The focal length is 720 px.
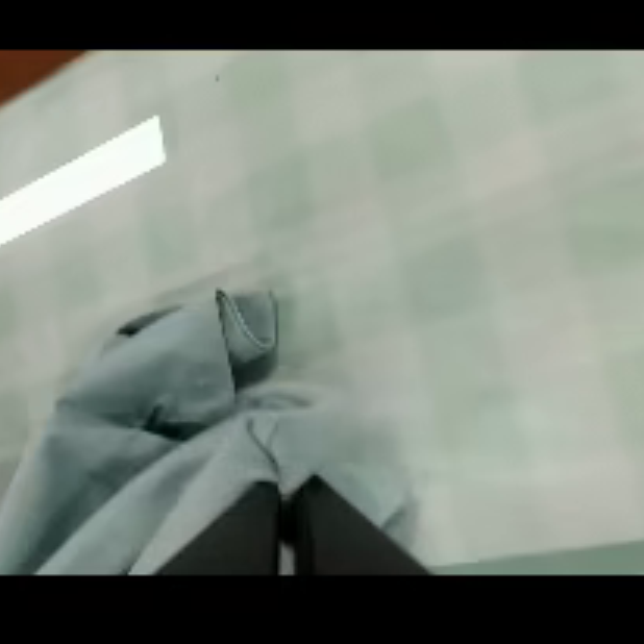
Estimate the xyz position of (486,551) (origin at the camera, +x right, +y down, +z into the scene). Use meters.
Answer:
(0.073, 0.102, 0.319)

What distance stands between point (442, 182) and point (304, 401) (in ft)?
0.42

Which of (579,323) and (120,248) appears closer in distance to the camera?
(579,323)

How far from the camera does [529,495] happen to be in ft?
1.03

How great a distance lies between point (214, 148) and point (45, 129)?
0.486 feet

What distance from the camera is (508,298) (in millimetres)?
333

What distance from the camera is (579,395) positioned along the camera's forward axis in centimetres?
31.2

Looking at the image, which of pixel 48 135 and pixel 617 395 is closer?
pixel 617 395

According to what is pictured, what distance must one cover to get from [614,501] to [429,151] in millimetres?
183

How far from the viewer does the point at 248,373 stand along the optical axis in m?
0.38

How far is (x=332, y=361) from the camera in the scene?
36.6 centimetres

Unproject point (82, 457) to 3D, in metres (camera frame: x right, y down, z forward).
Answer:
(-0.121, 0.069, 0.356)

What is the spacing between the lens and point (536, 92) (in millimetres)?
343

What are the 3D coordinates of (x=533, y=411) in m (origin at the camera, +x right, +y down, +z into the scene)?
(0.092, 0.039, 0.319)

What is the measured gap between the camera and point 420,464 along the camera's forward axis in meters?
0.34

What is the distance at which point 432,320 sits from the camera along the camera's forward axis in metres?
0.35

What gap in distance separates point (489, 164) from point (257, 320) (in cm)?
13.9

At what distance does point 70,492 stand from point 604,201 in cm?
28.8

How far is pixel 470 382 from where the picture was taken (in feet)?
1.09

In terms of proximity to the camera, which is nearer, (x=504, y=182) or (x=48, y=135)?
(x=504, y=182)

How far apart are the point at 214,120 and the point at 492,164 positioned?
17.0 cm
